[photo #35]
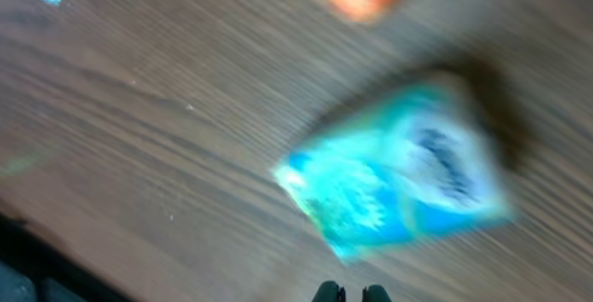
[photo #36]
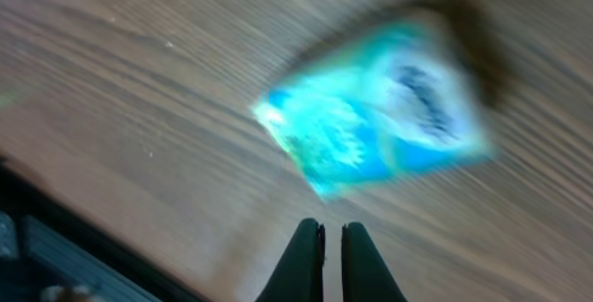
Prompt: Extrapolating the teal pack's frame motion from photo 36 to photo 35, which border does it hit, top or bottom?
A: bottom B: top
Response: A

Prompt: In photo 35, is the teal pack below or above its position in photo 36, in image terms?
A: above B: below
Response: B

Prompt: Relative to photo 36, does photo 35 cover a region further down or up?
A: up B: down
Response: A

